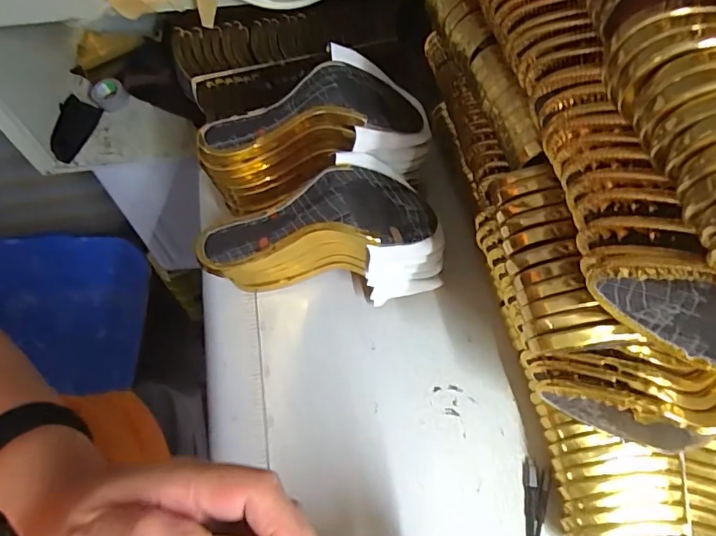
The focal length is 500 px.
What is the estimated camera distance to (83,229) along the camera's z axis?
48.91 inches

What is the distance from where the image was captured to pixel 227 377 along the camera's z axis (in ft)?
1.687

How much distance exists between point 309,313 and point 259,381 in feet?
0.283

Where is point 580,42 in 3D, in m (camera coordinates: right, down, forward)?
(0.149, -0.151, 0.335)

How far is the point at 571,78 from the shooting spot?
0.320 m

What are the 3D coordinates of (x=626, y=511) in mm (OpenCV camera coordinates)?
(216, 195, 401)

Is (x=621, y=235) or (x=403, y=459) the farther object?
(x=403, y=459)

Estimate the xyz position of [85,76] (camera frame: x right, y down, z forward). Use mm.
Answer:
(-417, -293, 763)

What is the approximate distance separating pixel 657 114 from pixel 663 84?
1.3 centimetres

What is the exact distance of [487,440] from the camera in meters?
0.470

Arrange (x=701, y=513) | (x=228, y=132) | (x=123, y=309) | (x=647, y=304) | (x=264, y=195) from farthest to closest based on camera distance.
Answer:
1. (x=123, y=309)
2. (x=264, y=195)
3. (x=228, y=132)
4. (x=701, y=513)
5. (x=647, y=304)

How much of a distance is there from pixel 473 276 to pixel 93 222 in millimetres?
1050

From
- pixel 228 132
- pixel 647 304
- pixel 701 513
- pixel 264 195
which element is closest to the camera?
pixel 647 304

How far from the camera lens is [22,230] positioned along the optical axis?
4.025 feet

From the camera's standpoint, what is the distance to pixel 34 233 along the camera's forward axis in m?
1.241

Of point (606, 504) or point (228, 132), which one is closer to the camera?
point (606, 504)

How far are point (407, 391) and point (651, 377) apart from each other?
0.217 metres

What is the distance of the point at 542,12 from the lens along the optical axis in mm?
360

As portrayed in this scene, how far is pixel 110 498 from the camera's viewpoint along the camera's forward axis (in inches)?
8.65

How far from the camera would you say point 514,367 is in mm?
494

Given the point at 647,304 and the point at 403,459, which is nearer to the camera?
the point at 647,304

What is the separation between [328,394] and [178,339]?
1061 millimetres

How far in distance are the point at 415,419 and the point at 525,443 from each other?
0.104 meters
